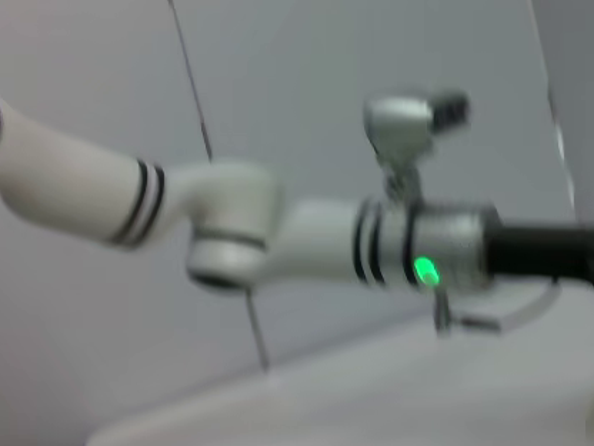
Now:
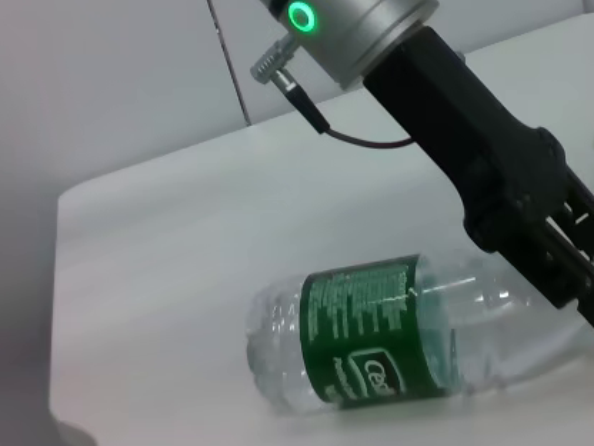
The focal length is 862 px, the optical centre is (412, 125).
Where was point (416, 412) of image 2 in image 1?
out of view
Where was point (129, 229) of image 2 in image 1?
out of view
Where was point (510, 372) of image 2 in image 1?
out of view
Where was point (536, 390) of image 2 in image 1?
out of view
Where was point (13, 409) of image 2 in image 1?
out of view
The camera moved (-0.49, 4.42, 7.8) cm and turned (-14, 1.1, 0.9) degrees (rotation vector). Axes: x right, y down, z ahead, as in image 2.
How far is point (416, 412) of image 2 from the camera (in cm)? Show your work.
In image 1: out of view, so can't triangulate
Depth ~ 37.9 cm
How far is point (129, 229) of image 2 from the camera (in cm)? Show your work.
In image 1: out of view, so can't triangulate
Depth ~ 66.8 cm
